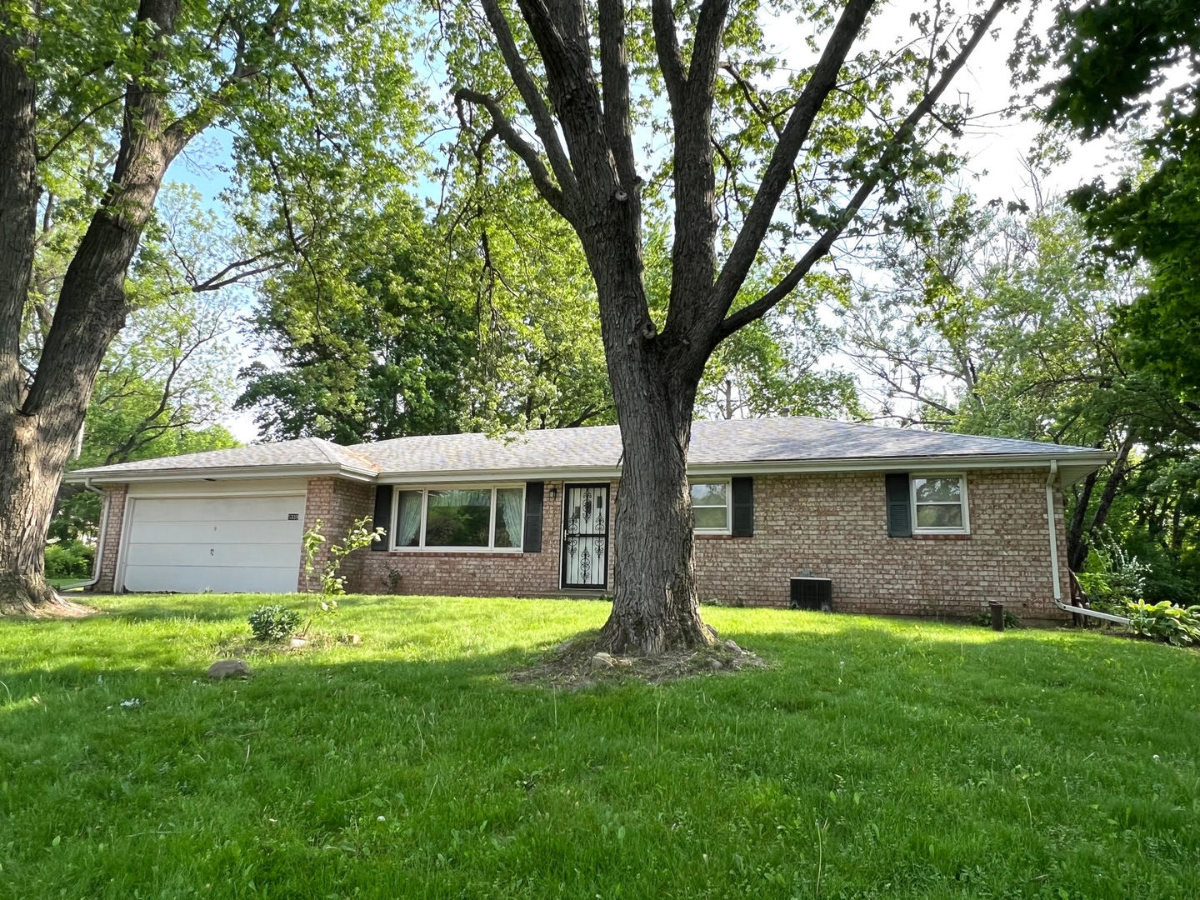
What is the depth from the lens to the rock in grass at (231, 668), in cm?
534.0
